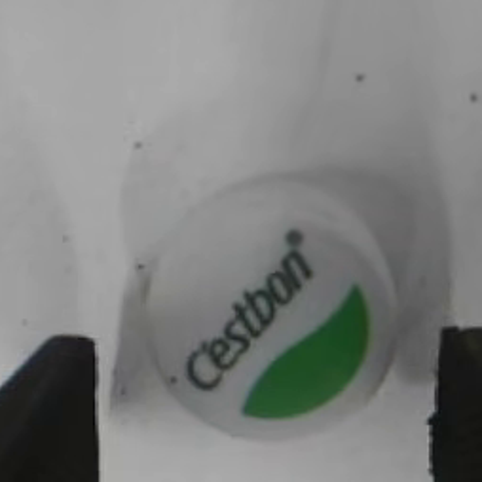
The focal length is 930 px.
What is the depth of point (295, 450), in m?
0.124
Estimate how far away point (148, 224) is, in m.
0.116
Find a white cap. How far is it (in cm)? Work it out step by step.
Pixel: (268, 300)
Opposite edges: (236, 188), (305, 431)
Size in the image = √((305 − 236)² + (431 − 188)²) = 253 px
Real size ≈ 3.0 cm
Distance = focal length × real size / size in the image = 930 × 3.0 / 253 = 11.0 cm
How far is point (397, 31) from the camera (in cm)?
10.9
